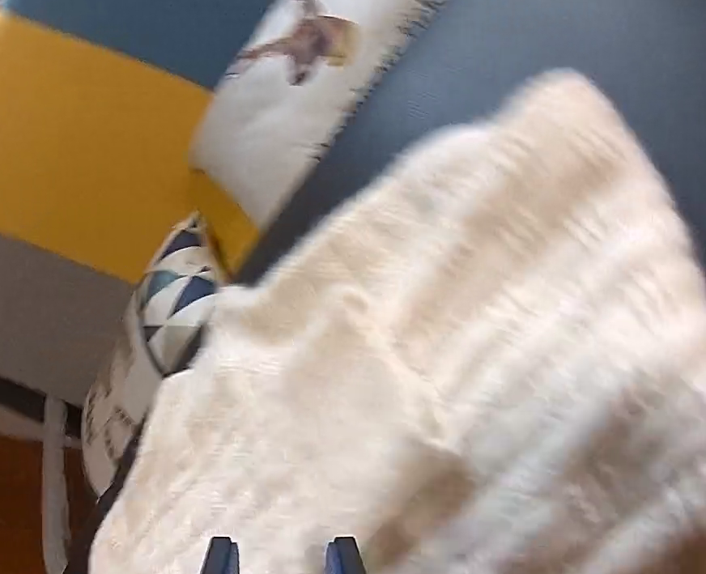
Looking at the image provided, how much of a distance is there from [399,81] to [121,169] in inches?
25.93

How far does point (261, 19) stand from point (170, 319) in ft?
1.595

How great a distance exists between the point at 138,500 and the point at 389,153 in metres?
0.273

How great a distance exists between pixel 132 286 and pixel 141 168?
237mm

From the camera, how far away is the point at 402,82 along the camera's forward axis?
0.256 meters

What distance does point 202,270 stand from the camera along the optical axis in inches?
29.10

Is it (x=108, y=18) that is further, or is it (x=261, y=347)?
(x=108, y=18)

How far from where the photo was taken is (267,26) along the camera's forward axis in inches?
23.98

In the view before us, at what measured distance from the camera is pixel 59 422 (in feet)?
3.085

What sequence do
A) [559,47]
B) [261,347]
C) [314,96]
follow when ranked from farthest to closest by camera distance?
[314,96] > [261,347] > [559,47]

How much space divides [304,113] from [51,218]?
525 mm

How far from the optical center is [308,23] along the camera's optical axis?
55.2 centimetres

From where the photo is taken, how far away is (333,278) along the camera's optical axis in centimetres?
21.8

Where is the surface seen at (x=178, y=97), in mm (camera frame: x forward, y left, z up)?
(730, 261, 318)

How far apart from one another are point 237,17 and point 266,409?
680 mm

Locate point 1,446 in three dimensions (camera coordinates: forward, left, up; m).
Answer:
(1.261, 1.135, -0.456)

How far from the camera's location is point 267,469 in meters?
0.202

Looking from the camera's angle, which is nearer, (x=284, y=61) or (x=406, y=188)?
(x=406, y=188)

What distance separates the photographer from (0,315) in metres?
0.853

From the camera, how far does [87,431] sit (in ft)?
2.658

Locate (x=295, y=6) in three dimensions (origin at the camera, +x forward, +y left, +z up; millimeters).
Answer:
(567, 57, 366)

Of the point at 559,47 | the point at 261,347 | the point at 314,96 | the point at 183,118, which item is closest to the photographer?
the point at 559,47

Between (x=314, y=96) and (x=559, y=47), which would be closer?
(x=559, y=47)
